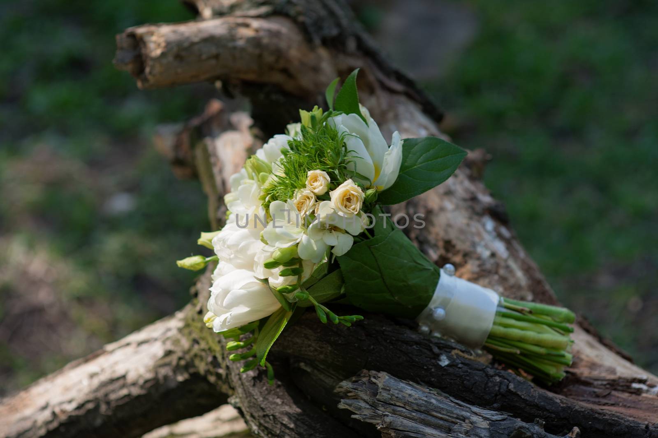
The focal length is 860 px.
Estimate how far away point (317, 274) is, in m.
0.624
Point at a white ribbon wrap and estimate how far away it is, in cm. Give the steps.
Pixel: (460, 310)
Edge pixels: (429, 301), (493, 320)
Size in the image = √((493 - 429)² + (320 - 301)²) = 67 px
True size ≈ 5.3 cm
Distance from the camera = focal length · true size / size in the image = 860 · 5.3 / 67 = 68.0 cm
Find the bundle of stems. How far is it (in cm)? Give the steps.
Pixel: (532, 338)
Edge pixels: (495, 317), (571, 360)
Size in the image = √((571 - 495)² + (360 - 317)²) = 87 px
True size ≈ 7.1 cm
Distance from the camera = focal length · true size / size in the image = 860 · 7.1 / 87 = 70.2 cm
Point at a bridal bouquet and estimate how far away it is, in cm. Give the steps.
Pixel: (355, 245)
Edge pixels: (230, 193), (569, 337)
Size in the image = √((569 - 230)² + (337 - 193)²) = 368 px
True size ≈ 27.0 cm
Distance from the camera = focal length · true size / size in the image = 860 · 27.0 / 368 = 63.1 cm
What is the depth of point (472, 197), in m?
0.864
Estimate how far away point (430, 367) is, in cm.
65.2
